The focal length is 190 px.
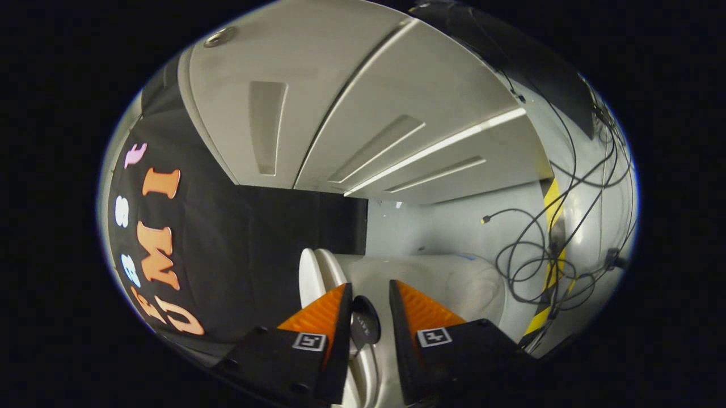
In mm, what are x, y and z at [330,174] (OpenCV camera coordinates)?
(-57, -65, 273)

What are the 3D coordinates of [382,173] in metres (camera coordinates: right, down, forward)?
(0.021, -0.063, 0.262)

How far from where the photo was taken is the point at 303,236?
1033 mm

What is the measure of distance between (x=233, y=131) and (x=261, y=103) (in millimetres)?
55

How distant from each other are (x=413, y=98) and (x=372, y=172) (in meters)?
0.170

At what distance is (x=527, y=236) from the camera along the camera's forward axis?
0.967 feet

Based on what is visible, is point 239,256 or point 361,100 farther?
point 239,256

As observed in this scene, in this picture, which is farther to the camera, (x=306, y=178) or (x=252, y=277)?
(x=252, y=277)

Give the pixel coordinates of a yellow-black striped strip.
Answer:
[553, 226]

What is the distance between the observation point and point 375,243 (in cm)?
106.3

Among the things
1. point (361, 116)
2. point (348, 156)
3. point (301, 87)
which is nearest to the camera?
point (301, 87)

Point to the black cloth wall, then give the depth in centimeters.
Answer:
[227,250], 76.3 centimeters

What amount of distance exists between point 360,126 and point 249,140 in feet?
0.375

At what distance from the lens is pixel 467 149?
159 millimetres

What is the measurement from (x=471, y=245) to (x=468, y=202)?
138 millimetres

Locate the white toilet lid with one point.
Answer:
(313,272)

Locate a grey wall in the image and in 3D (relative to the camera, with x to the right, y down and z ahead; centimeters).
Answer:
[431, 220], at (21.9, 3.7, 62.0)

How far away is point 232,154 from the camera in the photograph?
0.171 meters

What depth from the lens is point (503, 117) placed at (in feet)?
0.313

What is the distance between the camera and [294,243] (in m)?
1.002

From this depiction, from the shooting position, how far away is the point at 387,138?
0.160 meters
